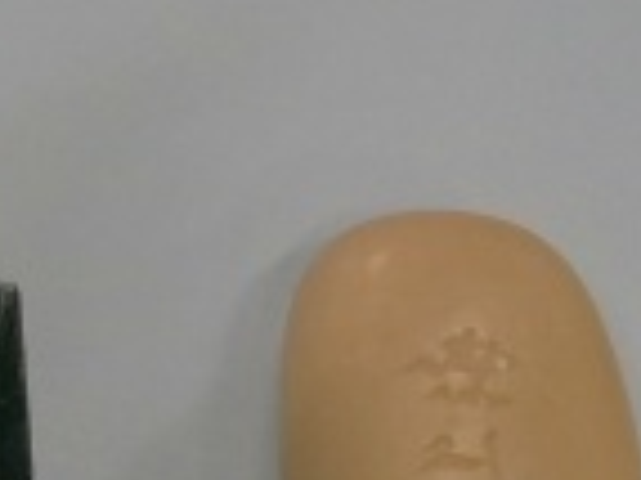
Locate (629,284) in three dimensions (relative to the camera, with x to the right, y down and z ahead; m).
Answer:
(0.061, 0.009, 0.197)

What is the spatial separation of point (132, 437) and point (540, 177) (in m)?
0.10

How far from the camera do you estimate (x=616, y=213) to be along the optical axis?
0.678 feet

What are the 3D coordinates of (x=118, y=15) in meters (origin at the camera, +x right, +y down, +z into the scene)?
(-0.048, -0.053, 0.230)

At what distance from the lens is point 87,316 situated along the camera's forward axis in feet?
0.61

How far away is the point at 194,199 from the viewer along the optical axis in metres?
0.20

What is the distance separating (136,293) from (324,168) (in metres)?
0.05

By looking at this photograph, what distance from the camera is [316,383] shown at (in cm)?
15.6

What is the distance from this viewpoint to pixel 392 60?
0.23m

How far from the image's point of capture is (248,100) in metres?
0.22

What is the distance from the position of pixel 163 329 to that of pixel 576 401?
7.7 cm

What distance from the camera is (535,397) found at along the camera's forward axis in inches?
5.95

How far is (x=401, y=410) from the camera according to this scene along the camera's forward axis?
14.9cm

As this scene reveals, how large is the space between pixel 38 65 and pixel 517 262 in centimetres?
11.9

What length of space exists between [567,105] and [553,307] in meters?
0.07

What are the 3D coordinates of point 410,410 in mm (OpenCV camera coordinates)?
(13, 26, 149)

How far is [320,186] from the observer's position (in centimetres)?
20.6
